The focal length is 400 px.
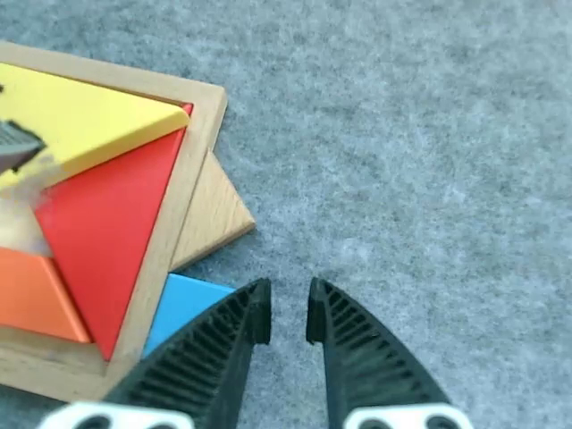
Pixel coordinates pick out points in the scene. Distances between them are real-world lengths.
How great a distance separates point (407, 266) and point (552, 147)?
0.08 metres

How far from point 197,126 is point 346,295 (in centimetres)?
8.4

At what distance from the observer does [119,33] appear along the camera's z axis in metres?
0.17

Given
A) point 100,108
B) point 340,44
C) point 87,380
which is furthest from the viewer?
point 340,44

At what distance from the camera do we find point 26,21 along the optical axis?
0.17 metres

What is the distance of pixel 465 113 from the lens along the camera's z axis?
0.16 meters

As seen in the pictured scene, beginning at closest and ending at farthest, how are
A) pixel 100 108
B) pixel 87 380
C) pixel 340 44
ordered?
pixel 87 380 < pixel 100 108 < pixel 340 44

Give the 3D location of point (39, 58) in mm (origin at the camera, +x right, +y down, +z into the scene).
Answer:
(-101, -62, 159)

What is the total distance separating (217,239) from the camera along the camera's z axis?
0.14 metres

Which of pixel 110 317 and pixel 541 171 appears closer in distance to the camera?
pixel 110 317

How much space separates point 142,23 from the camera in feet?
0.57

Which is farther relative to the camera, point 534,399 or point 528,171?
point 528,171

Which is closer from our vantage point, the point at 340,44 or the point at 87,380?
the point at 87,380

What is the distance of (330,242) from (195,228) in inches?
1.93

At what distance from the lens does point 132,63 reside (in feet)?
0.55

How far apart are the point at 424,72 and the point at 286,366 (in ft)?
0.42

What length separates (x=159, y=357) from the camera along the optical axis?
84 millimetres

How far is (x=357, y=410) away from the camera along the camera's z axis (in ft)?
0.24

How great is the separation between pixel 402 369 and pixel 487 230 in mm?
87

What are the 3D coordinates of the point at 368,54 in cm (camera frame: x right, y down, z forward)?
(3.0, -6.7, 16.9)

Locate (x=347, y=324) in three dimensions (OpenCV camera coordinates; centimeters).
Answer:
(1.3, 2.8, 10.1)

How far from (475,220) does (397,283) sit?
1.51 inches

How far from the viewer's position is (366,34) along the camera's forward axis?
17.1 cm
